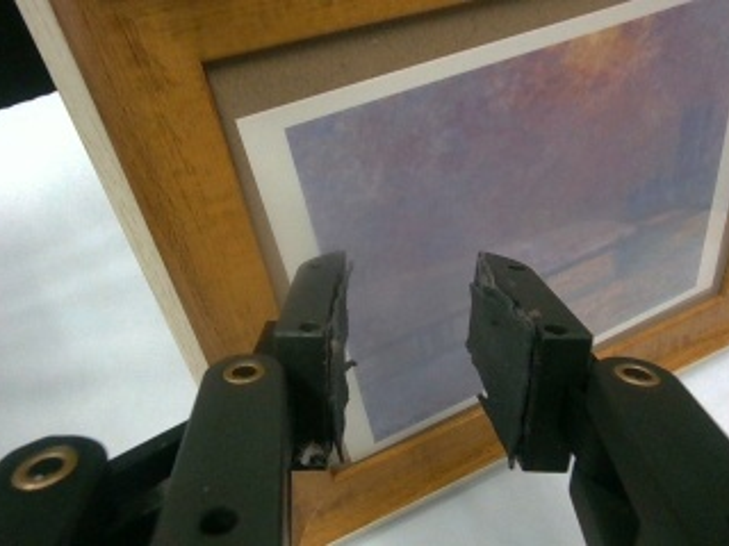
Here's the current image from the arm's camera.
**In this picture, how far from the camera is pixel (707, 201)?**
18.2 cm

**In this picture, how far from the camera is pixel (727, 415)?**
22.3 cm

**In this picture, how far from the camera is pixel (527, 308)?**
8.1 cm

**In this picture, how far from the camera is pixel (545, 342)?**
7.3 cm

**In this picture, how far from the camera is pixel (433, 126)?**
11.2 cm

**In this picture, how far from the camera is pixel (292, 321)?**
7.7 cm

